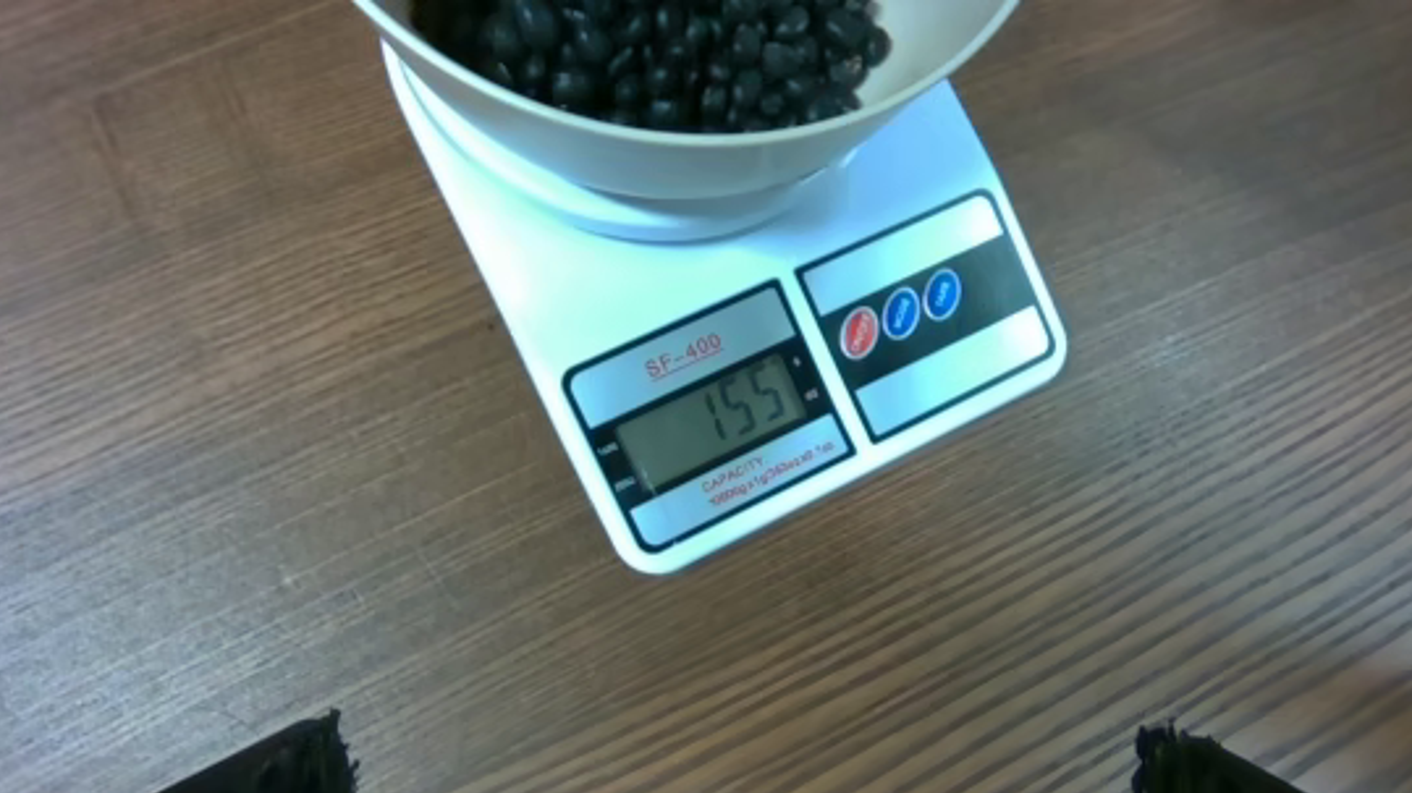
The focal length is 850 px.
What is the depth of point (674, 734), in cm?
24.7
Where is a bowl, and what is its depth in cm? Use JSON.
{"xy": [653, 166], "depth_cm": 17.0}
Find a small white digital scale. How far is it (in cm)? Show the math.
Location: (766, 354)
Edge pixels: (506, 321), (957, 104)
Apparent span = sqrt((957 - 506)**2 + (321 - 104)**2) = 500 px
Actual span ~ 14.9 cm
Distance = focal length * actual span / apparent span = 850 * 14.9 / 500 = 25.3 cm
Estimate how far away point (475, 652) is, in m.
0.240
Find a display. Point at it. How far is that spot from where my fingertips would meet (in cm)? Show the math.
Where the fingertips would meet: at (757, 774), depth ~ 9.5 cm
Display: at (742, 406), depth ~ 24.1 cm
Ahead = object depth - fingertip depth = 24.1 - 9.5 = 14.6 cm
Right of the fingertips ~ -0.6 cm
Down from the fingertips ~ -5.3 cm
Total distance = sqrt(ahead**2 + right**2 + down**2) = sqrt(14.6**2 + (-0.6)**2 + (-5.3)**2) = 15.5 cm
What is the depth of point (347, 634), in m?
0.234
